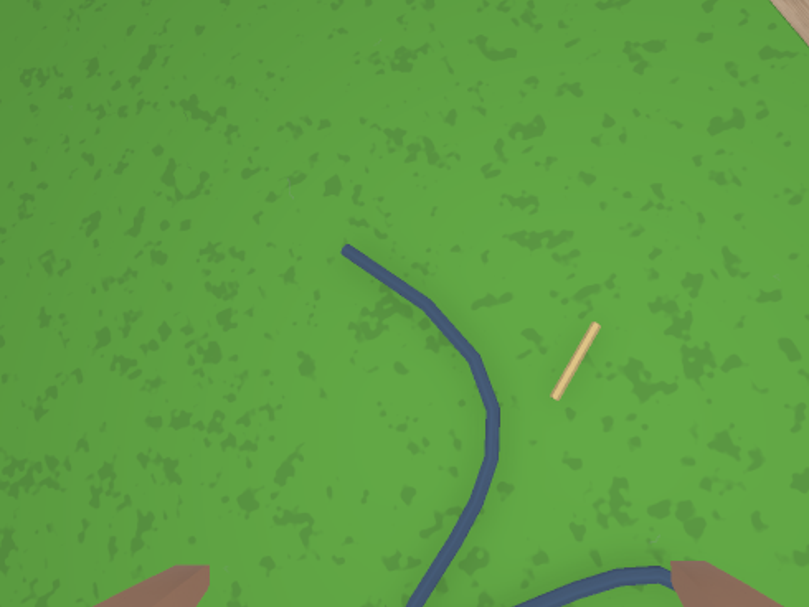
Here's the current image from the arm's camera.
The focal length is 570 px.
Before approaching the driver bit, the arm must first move 5 centimetres right and 4 centimetres up.
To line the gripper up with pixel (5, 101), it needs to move 24 centimetres left.
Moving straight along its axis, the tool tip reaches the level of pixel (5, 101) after 17 centimetres.
